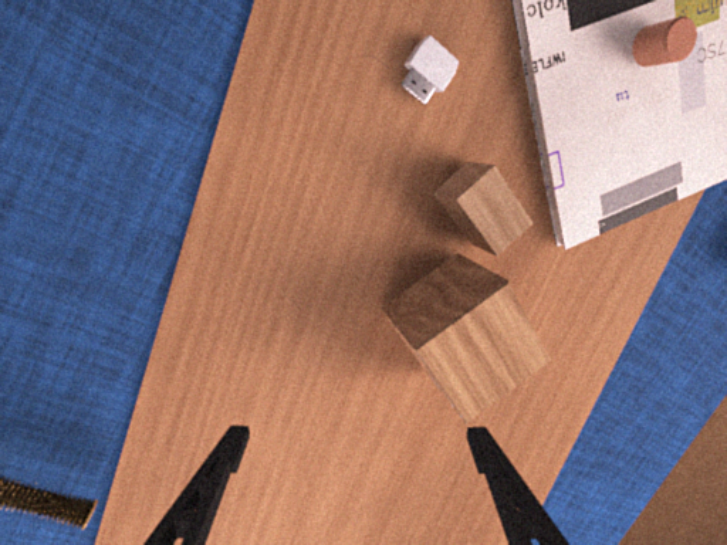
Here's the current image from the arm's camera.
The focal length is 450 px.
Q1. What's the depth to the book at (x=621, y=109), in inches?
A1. The camera is separated from the book at (x=621, y=109) by 10.5 in.

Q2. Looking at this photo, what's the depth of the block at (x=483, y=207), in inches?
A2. From where the picture was taken, the block at (x=483, y=207) is about 9.4 in away.

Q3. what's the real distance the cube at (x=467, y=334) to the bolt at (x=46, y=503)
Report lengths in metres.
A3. As the crow flies, the cube at (x=467, y=334) to the bolt at (x=46, y=503) is 0.238 m.

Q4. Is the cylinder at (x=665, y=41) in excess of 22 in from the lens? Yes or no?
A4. No.

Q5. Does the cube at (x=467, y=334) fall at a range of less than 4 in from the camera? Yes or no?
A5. No.

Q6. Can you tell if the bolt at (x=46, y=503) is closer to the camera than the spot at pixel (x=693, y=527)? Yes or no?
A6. Yes.

